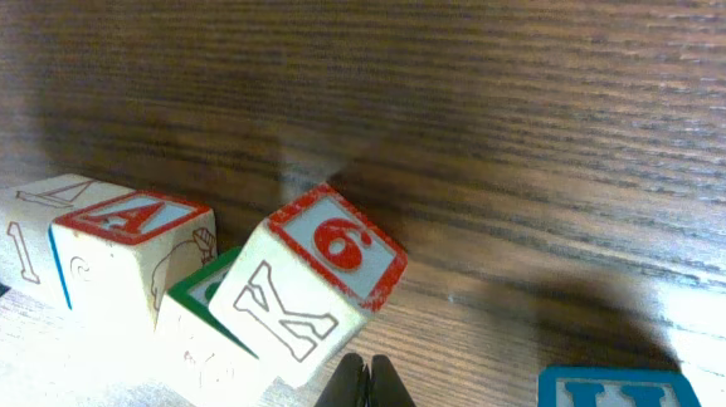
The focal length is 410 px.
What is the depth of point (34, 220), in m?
0.106
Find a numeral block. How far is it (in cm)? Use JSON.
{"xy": [16, 211], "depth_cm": 10.9}
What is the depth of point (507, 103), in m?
0.083
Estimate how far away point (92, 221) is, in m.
0.106
